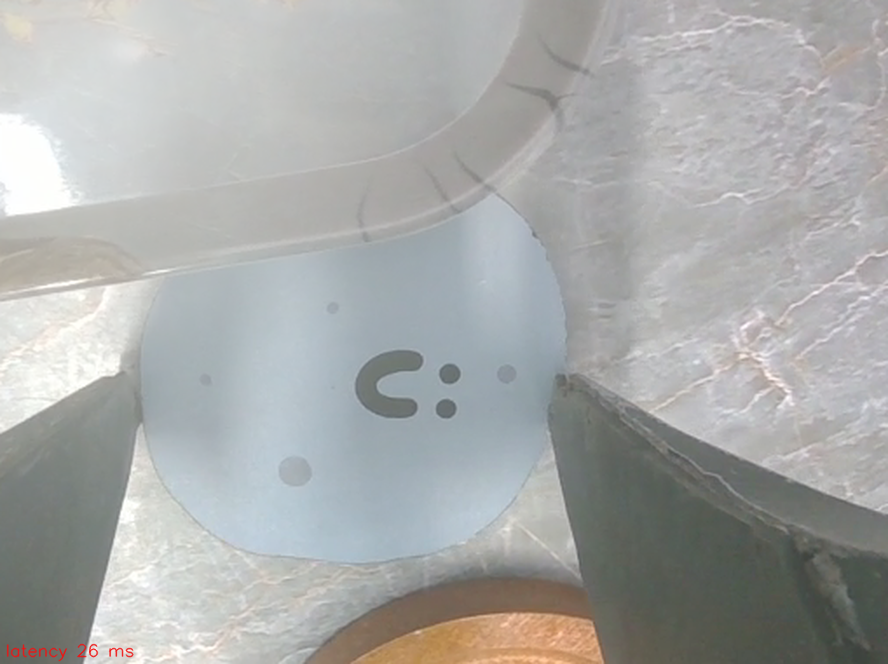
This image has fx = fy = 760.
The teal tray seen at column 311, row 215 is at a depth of 5.1 inches.
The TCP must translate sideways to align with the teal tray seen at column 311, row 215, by 0.2 inches left.
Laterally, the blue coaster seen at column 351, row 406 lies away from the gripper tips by 0.1 inches right.
